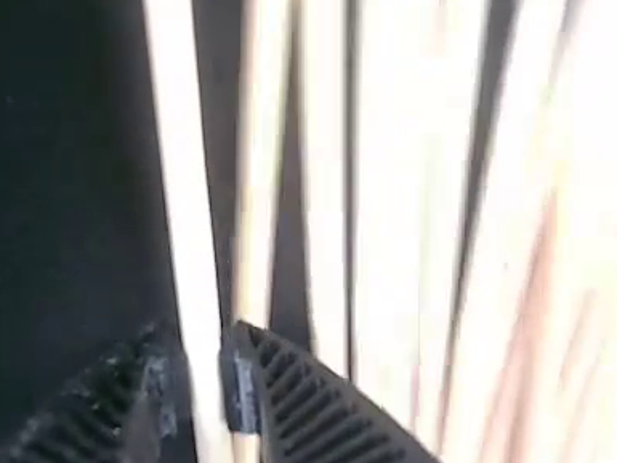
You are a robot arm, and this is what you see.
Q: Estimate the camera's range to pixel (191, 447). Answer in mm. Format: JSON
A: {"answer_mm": 147}
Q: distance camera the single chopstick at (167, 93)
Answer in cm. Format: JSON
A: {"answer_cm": 12.4}
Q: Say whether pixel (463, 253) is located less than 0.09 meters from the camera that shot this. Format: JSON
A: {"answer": false}
